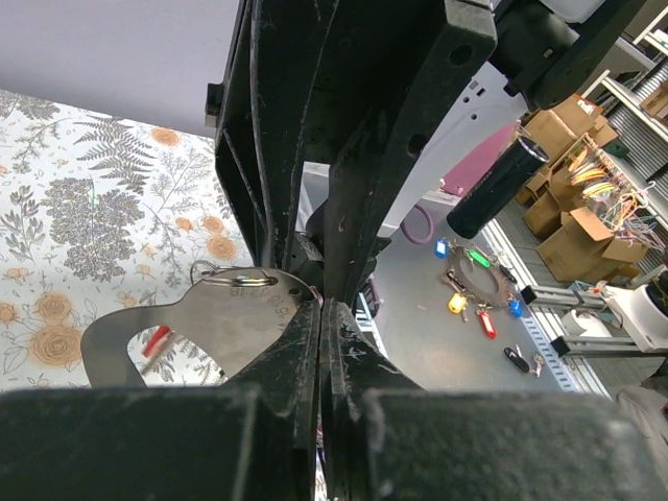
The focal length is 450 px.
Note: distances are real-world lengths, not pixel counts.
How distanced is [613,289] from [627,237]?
7.002 feet

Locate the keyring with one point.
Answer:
[201, 313]

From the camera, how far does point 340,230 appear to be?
0.188 metres

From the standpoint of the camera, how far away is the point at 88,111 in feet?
2.035

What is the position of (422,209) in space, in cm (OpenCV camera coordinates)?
(16.1, -7.5, 81.9)

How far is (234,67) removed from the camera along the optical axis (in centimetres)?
15.7

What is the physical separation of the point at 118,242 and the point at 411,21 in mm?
453

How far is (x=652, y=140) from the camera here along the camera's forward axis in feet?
11.830

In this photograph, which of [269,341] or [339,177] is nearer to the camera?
[269,341]

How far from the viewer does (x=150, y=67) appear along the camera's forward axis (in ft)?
2.079

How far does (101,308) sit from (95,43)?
1.221 feet

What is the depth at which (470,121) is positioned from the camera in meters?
0.419

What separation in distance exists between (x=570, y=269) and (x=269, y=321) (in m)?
3.079

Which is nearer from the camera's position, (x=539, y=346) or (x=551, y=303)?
(x=539, y=346)

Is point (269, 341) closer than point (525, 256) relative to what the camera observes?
Yes

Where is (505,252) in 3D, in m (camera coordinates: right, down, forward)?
(0.358, 0.003, 0.933)

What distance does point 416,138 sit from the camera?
0.542ft

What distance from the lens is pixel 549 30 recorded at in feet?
1.251
